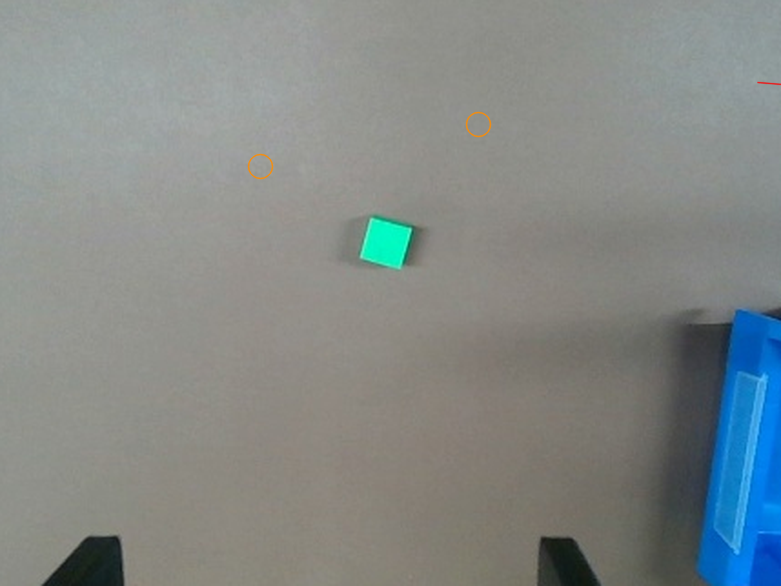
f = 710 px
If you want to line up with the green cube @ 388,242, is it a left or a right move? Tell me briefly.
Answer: That's right.
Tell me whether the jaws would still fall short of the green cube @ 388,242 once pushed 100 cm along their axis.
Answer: nope
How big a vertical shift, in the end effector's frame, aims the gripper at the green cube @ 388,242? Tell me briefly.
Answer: You need 8.6 cm up.
